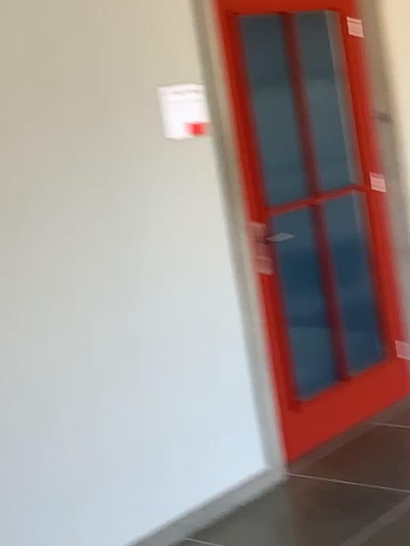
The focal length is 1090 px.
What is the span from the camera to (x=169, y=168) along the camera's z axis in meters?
4.26

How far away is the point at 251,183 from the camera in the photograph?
4.61 metres

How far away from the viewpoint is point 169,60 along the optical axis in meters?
4.28

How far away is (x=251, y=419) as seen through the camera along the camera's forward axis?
4.61m

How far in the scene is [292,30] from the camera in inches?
192

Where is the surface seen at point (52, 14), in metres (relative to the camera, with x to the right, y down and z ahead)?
(-0.54, -0.91, 3.83)

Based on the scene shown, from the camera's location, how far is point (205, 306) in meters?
4.40

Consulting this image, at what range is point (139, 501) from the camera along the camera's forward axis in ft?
13.5

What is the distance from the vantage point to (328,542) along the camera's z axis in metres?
3.97

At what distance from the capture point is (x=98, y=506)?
3.96m
